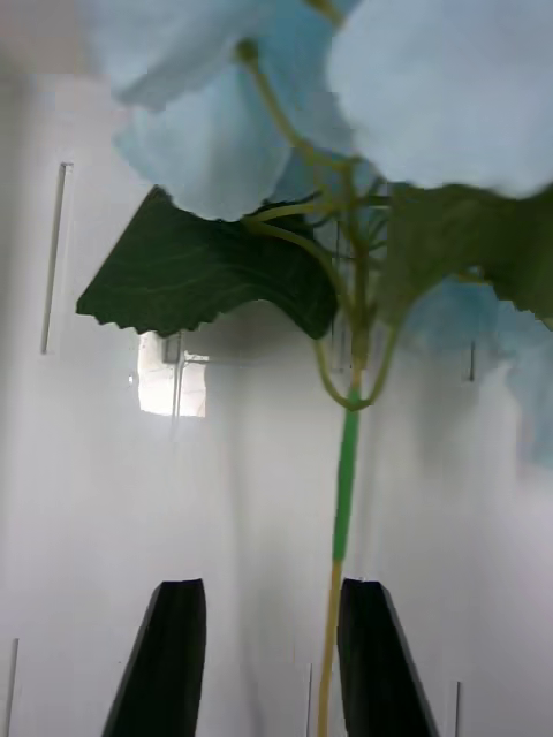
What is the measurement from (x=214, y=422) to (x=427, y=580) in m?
0.09

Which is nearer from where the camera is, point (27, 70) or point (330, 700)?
point (330, 700)

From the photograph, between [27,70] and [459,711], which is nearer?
[459,711]

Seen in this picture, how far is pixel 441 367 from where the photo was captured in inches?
6.42

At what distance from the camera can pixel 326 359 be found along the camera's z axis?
16.5 cm

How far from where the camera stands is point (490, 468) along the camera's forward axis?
159mm

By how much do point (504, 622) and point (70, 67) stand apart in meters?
0.26

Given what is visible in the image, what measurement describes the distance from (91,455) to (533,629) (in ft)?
0.55

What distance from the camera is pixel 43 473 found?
165 mm

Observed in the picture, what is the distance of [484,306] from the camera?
0.530 ft

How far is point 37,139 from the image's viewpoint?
0.18m

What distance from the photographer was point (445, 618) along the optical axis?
0.15 metres

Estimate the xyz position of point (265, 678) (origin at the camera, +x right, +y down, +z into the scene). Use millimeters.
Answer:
(-3, 109, 156)

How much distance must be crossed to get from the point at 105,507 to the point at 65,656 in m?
0.06

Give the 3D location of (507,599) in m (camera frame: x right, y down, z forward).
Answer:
(0.081, 0.080, 0.156)

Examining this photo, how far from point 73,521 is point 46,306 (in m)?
0.08

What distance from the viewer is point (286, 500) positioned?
161mm

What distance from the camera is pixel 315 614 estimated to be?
157mm

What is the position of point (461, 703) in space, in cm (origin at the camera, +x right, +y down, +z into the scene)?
(6.4, 11.5, 15.3)

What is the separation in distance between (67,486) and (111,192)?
11.2cm
